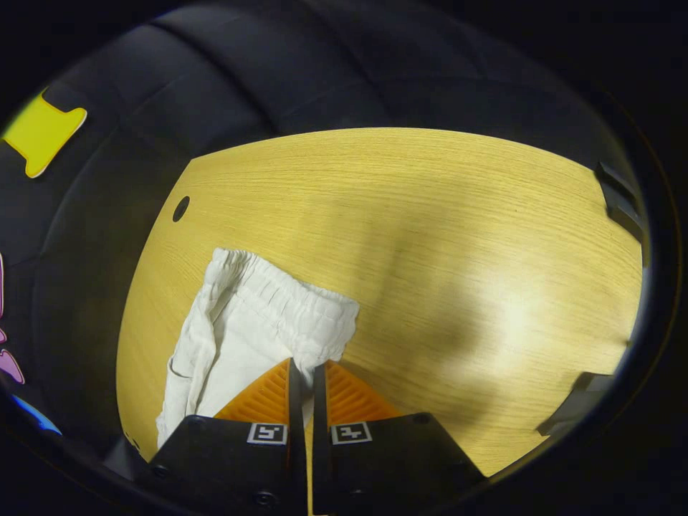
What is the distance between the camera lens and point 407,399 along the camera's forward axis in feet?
0.368

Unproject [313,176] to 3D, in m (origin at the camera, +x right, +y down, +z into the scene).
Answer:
(-0.028, -0.091, 0.213)

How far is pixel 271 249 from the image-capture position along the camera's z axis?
201mm

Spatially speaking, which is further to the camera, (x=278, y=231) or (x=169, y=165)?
(x=169, y=165)

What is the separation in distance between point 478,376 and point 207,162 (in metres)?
0.529

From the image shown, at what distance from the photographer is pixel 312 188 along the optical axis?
0.208m

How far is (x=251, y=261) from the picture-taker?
0.182 meters

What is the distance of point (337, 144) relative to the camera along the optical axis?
0.710 feet

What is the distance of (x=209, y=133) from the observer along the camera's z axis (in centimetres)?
41.3

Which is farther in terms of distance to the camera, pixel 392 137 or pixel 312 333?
pixel 392 137

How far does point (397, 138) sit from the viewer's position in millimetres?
186

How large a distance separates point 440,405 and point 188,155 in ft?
2.159

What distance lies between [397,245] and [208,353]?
0.584 feet

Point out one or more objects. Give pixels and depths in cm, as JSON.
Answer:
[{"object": "gathered elastic waist", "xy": [282, 289], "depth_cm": 16.0}]

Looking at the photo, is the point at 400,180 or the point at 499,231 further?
the point at 400,180

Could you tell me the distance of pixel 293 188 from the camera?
219 millimetres

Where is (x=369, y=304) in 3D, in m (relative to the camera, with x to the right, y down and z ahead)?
(0.017, 0.034, 0.146)

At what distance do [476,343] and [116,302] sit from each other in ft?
2.154
